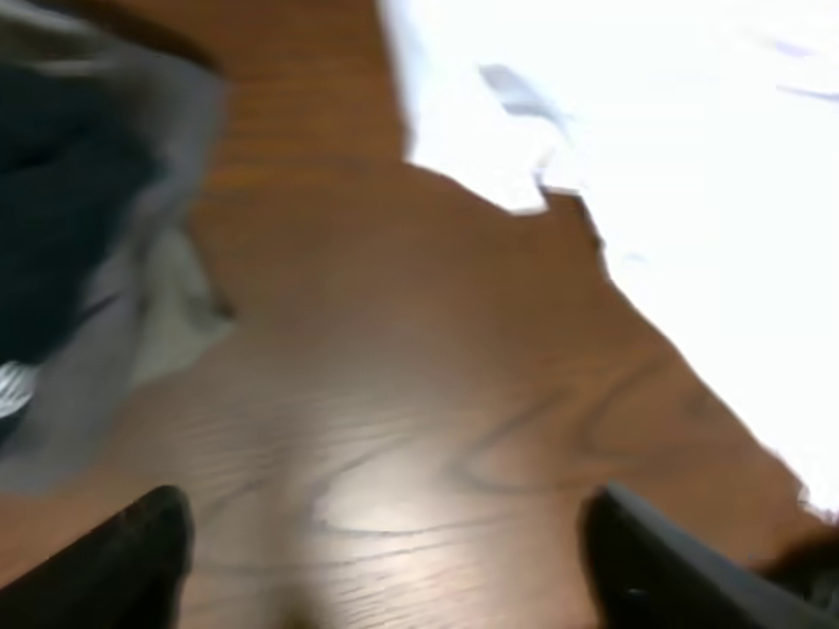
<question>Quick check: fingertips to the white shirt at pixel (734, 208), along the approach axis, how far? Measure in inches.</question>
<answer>Roughly 13.3 inches ahead of the tips.</answer>
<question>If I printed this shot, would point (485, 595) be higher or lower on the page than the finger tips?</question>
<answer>Point (485, 595) is lower in the shot.</answer>
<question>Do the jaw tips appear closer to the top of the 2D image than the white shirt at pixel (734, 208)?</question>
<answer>No.</answer>
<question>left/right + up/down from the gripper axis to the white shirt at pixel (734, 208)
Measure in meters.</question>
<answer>You'd move 0.256 meters to the right and 0.040 meters down.</answer>
